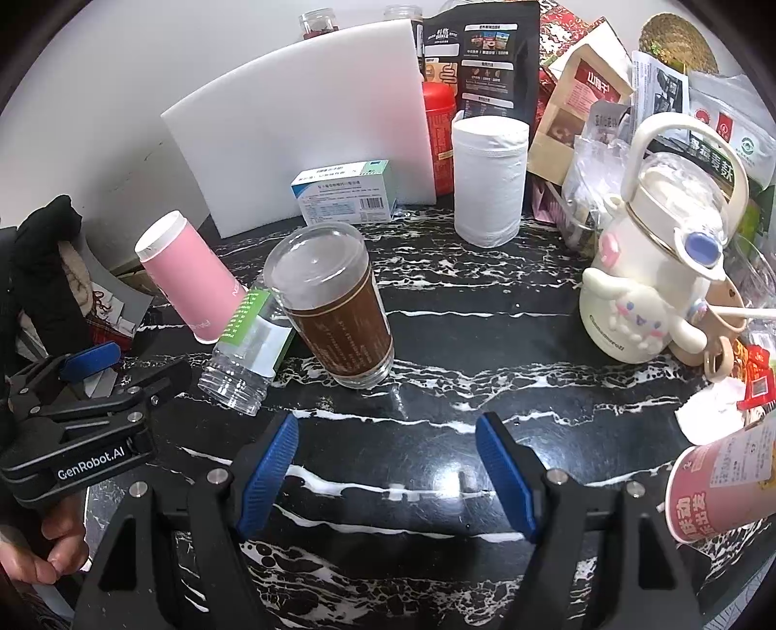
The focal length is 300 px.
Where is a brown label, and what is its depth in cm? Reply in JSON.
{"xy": [348, 335], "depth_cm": 17.8}
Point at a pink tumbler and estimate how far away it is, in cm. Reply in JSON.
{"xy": [189, 274], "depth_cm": 24.0}
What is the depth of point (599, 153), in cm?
17.4
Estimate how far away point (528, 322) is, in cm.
24.6
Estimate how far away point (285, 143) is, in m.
0.310
